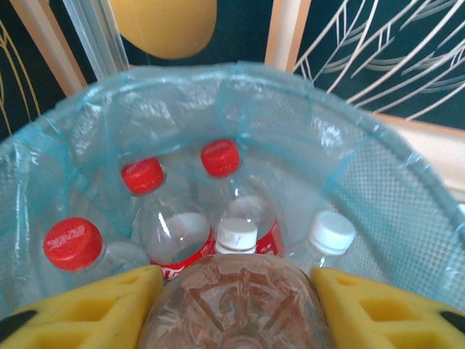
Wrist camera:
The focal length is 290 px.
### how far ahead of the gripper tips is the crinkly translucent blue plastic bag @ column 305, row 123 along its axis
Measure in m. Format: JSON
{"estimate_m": 0.120}

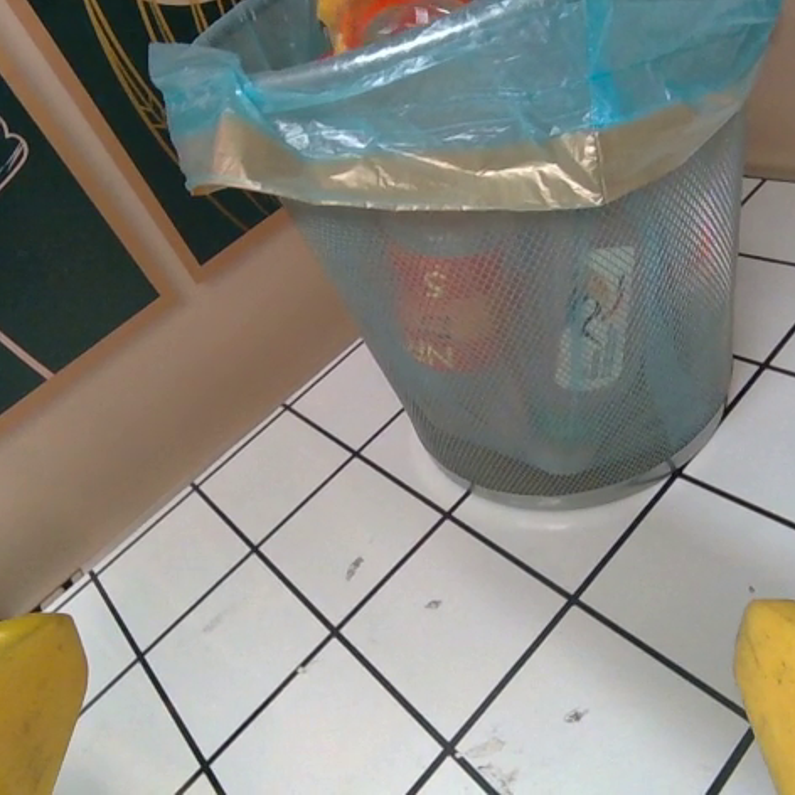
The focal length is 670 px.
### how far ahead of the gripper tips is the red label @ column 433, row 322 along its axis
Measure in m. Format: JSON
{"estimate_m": 0.228}

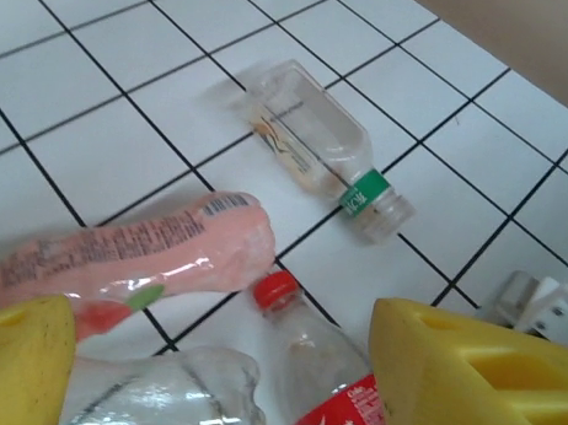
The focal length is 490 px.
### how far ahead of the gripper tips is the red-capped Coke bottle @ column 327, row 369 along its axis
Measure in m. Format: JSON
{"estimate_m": 0.155}

